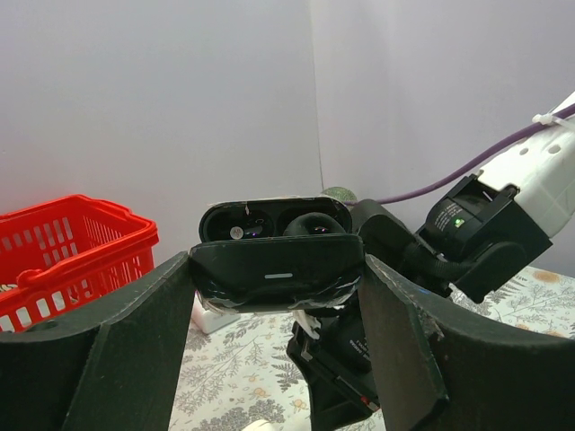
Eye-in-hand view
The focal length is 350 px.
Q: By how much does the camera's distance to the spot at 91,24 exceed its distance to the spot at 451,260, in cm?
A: 34.3cm
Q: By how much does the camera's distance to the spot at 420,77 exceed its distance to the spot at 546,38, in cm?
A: 17.4cm
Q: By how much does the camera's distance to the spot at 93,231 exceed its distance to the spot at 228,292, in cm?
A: 47.6cm
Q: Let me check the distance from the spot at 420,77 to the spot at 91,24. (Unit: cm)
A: 65.7cm
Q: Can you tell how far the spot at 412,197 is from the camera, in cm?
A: 88.2cm
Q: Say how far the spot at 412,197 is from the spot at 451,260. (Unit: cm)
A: 64.5cm
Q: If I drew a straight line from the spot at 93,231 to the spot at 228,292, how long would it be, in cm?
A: 56.4cm
